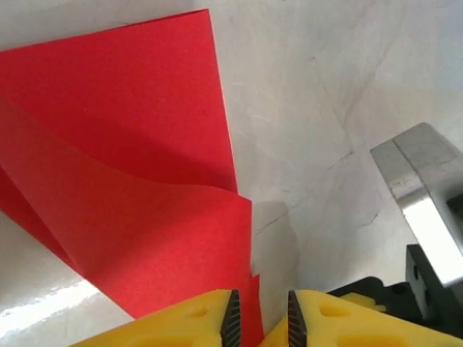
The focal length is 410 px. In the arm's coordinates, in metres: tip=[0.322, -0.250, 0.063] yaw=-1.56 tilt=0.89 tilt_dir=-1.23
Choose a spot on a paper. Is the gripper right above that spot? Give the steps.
Paper: pixel (122, 176)
Going straight down, the gripper lands at: (150, 256)
Offset right in the picture ≈ -0.008 m
Offset up in the picture ≈ 0.026 m
Picture right, in the arm's axes = (cos(yaw), sin(yaw)) = (cos(-1.56), sin(-1.56)) = (0.011, -1.000)
Picture up, in the arm's axes = (-sin(yaw), cos(yaw)) = (1.000, 0.011)
Move = offset right * picture right + offset up * picture up = -0.008 * (0.011, -1.000) + 0.026 * (1.000, 0.011) = (0.026, 0.008) m
Target = tip + move = (0.322, -0.250) + (0.026, 0.008) = (0.348, -0.242) m
Distance to move = sqrt(0.026^2 + 0.008^2) = 0.027 m
Lined up (within 0.02 m)? 0.027 >= 0.02, so no
